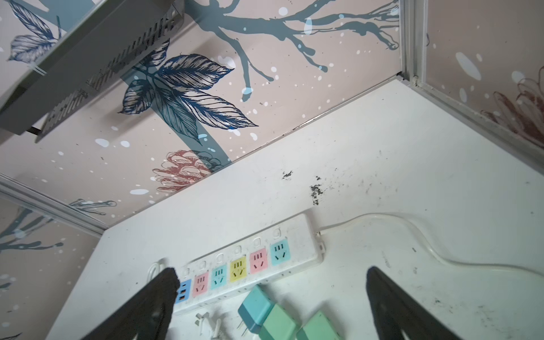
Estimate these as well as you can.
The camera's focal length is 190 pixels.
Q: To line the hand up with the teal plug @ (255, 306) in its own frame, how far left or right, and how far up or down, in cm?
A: To line the gripper up with the teal plug @ (255, 306) in its own frame, it should move 2.1 centimetres left and 22.1 centimetres down.
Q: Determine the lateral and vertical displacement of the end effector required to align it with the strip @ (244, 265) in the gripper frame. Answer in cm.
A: To line the gripper up with the strip @ (244, 265) in its own frame, it should move 4.5 centimetres left and 21.0 centimetres down.
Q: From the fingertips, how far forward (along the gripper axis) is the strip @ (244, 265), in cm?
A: Measured along the approach axis, the fingertips are short of the strip @ (244, 265) by 16.7 centimetres.
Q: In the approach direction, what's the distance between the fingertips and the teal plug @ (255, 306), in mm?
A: Counting only the direction the gripper points, the teal plug @ (255, 306) is ahead of the jaw tips by 108 millimetres.
